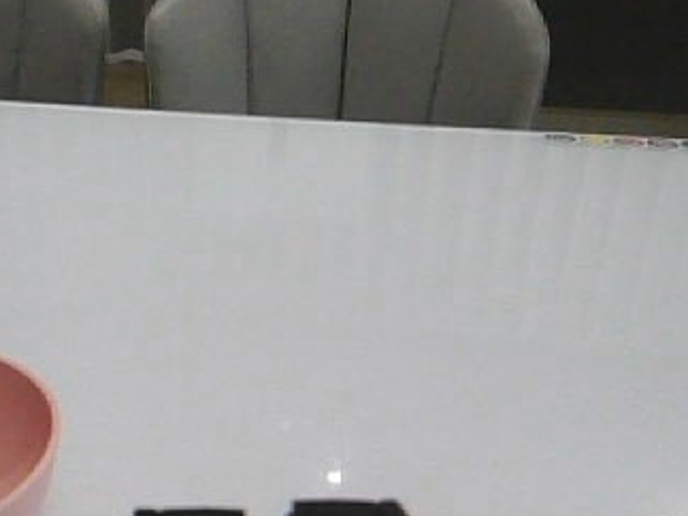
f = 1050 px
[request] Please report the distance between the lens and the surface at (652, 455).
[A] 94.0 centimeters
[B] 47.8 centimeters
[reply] B
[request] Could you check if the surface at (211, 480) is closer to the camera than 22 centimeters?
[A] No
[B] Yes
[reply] A
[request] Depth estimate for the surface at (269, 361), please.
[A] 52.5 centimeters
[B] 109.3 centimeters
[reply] A
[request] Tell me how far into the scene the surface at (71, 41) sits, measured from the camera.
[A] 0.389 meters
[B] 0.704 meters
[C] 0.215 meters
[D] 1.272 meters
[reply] D
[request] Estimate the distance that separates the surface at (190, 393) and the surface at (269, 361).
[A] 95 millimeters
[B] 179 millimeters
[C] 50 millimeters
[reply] C
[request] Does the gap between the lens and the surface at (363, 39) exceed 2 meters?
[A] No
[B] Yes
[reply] A
